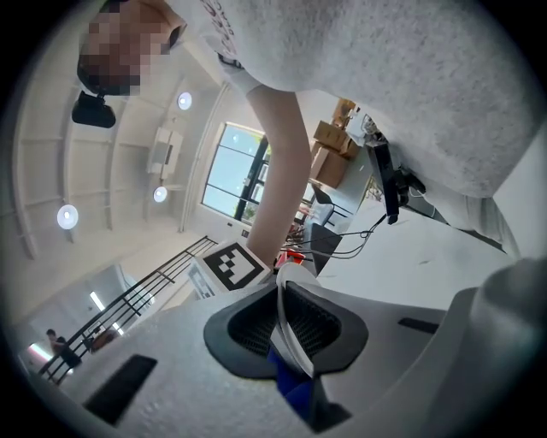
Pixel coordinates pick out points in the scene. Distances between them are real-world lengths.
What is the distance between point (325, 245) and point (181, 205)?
618.5 cm

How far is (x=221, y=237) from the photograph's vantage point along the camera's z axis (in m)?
5.281

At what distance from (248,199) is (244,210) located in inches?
18.74

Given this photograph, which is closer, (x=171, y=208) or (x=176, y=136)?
(x=176, y=136)

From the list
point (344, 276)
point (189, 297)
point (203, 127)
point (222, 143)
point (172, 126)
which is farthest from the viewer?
point (222, 143)

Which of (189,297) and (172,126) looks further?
(172,126)

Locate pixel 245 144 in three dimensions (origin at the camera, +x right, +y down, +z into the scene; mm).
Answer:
(-1262, -2906, 4535)

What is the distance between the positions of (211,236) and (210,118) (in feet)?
15.613

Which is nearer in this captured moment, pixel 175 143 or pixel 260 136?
pixel 175 143

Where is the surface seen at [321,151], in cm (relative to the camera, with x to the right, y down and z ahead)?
(115.8, -179.2, 313.3)

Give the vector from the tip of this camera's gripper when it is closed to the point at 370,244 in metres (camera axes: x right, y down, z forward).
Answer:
(0.331, 0.040, 0.303)

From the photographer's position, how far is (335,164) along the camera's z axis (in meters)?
3.197

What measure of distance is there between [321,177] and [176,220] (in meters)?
6.331

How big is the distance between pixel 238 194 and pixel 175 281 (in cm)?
376.7

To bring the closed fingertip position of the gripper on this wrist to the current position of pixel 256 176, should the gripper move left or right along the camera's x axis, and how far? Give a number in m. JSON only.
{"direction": "left", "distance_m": 0.840}

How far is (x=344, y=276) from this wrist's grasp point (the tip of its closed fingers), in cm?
48.4

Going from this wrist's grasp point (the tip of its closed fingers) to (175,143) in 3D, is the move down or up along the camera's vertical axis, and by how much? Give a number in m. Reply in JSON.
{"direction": "up", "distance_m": 2.603}

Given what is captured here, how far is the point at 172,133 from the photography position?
9.798 ft

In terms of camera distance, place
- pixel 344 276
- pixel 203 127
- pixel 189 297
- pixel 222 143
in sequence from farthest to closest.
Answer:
pixel 222 143 > pixel 203 127 > pixel 189 297 > pixel 344 276

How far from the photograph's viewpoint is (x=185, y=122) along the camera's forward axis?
3.570m

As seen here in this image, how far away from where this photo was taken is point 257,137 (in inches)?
174.71

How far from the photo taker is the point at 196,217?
5.230 m

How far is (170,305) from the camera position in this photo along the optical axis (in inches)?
82.04

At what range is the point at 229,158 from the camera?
15.489 ft

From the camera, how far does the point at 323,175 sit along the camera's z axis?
332.6 centimetres

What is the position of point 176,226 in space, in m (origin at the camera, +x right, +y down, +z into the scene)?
(-4.572, 0.329, 4.940)

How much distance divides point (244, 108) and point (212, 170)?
277.8cm
